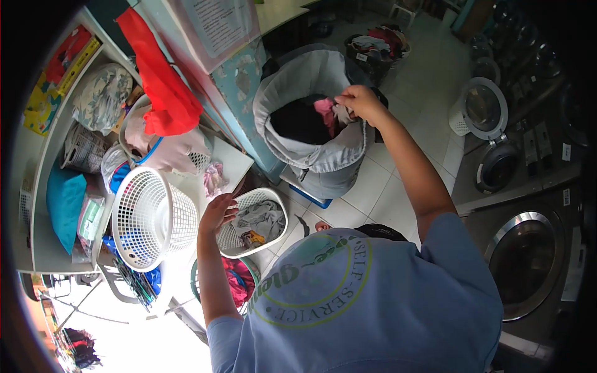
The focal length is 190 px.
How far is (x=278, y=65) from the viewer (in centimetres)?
40.6

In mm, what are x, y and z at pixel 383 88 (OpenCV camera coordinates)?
(873, -1208, 1654)

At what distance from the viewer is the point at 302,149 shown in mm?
406

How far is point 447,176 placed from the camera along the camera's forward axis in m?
1.395

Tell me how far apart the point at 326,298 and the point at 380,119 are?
31.4 centimetres

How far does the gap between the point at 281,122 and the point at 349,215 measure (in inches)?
33.09

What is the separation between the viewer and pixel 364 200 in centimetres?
139.1

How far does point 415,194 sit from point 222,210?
452 mm

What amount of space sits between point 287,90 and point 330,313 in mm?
484

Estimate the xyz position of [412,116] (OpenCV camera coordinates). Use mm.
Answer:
(1108, -851, 1549)

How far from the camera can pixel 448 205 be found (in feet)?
0.977

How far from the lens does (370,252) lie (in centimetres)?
24.2

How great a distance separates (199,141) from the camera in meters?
0.729

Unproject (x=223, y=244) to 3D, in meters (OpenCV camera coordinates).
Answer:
(-0.471, 0.259, 1.059)

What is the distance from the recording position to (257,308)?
0.238 metres

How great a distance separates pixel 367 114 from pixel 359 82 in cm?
20.1

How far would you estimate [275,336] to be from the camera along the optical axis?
0.191 m
